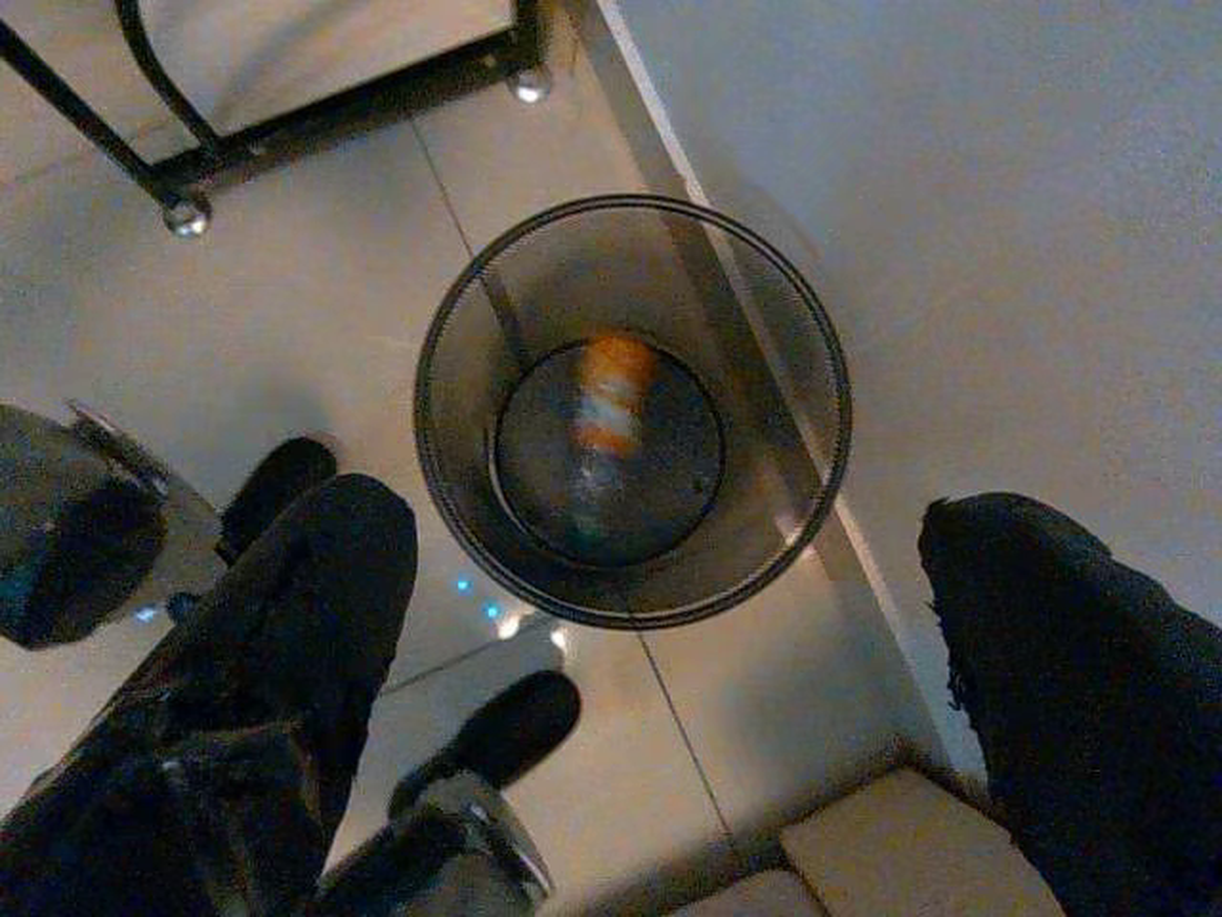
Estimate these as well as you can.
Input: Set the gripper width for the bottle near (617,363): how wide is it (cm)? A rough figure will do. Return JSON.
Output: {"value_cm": 5}
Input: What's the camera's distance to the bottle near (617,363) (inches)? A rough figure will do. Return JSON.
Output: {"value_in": 26}
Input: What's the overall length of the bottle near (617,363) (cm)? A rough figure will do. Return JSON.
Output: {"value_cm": 18}
